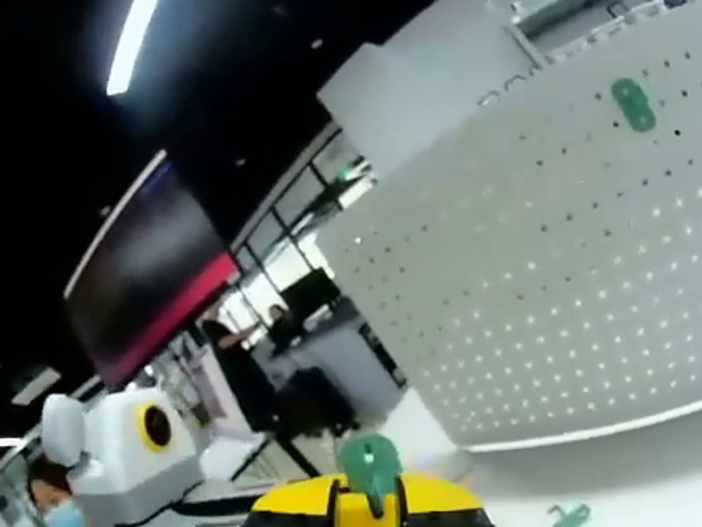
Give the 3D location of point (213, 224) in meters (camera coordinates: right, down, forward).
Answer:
(-0.271, -0.084, 0.630)

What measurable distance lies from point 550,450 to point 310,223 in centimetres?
427.0

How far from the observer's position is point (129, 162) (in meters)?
2.23

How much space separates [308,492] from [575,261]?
275 millimetres

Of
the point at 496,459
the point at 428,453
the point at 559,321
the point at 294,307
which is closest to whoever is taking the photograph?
the point at 559,321

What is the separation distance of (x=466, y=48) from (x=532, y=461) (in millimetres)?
2819

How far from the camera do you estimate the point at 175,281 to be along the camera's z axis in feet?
2.15

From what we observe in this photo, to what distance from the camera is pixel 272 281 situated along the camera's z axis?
16.844 ft

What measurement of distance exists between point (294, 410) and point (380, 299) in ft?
8.55

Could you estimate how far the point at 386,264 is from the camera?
36.9 centimetres

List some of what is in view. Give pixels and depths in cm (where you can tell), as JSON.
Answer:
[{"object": "small green plate", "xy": [369, 464]}, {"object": "white pegboard", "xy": [615, 276], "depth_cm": 22.8}]

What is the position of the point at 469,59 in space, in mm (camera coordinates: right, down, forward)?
(892, -1672, 2213)

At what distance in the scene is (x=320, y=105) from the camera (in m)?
3.25

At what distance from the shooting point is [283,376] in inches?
119.04

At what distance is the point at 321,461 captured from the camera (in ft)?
7.30

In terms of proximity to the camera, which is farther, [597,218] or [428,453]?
[428,453]

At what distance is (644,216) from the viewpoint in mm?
196

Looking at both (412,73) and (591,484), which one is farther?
(412,73)
